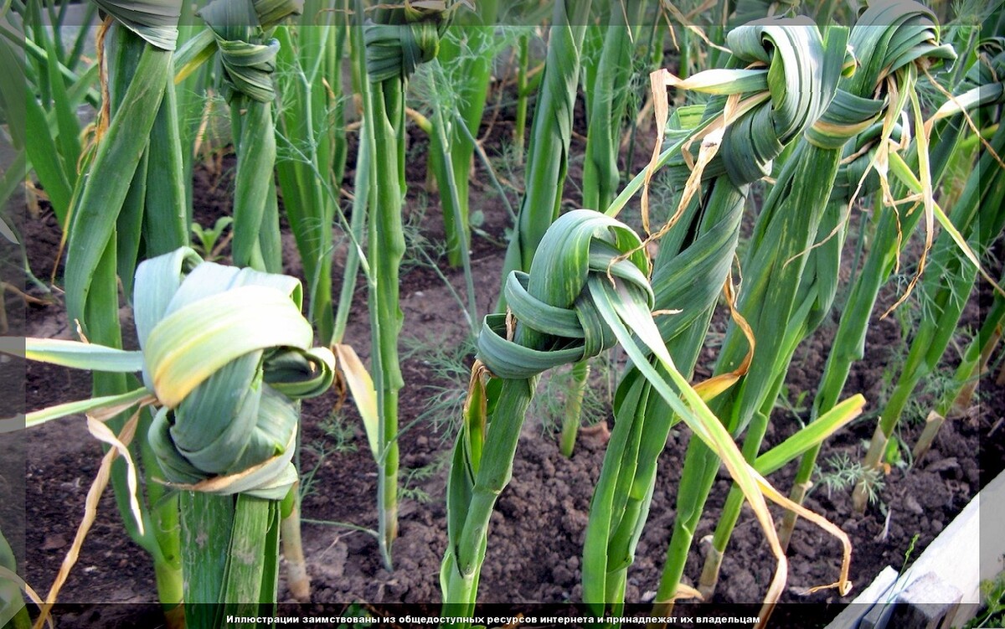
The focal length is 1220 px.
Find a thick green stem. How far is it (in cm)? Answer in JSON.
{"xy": [388, 295], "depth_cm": 107.0}
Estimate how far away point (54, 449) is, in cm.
131.6
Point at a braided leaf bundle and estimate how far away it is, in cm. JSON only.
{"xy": [546, 337], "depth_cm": 66.1}
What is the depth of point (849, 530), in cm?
140.4
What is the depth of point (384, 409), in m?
1.15
